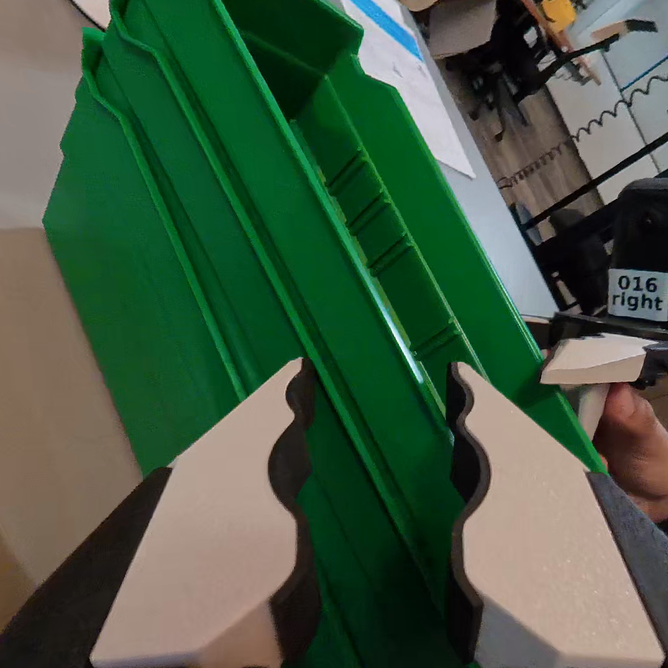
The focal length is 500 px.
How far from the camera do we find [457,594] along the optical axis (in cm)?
6.7

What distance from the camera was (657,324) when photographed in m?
0.290

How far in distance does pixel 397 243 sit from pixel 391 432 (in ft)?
0.401

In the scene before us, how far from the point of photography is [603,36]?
3.873 metres

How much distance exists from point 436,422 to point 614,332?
19.3cm

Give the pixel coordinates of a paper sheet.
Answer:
(394,64)

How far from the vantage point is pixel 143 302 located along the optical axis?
20.6cm

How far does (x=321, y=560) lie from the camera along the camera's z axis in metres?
0.149

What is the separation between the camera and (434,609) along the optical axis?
0.403 feet

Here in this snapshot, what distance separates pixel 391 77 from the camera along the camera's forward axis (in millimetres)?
743

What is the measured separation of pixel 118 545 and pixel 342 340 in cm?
8.2

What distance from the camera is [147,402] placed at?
219 mm

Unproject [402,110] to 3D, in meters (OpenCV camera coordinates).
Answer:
(0.032, -0.097, 0.240)

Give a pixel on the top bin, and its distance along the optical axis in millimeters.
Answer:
(284, 32), 235 millimeters

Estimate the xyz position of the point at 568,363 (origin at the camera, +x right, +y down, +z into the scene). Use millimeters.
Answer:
(95, 12, 192)

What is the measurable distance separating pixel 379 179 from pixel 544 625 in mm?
214
